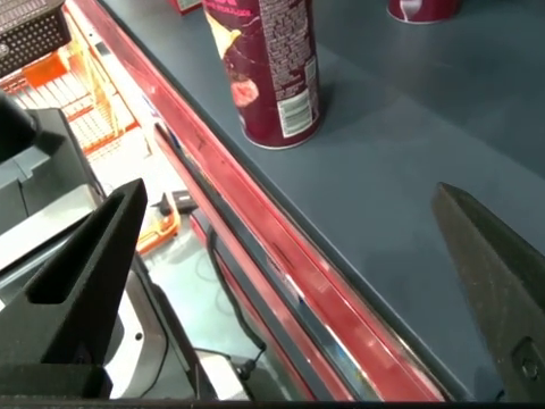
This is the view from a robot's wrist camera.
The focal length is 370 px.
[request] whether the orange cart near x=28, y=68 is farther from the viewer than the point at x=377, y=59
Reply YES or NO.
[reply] YES.
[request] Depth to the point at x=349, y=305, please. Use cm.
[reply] Approx. 22.4 centimeters.
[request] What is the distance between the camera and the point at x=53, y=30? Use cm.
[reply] Approx. 69.1 centimeters.
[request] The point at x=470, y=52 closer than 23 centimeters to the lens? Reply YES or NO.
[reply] NO.
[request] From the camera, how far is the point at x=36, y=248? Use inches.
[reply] Approx. 16.3 inches.
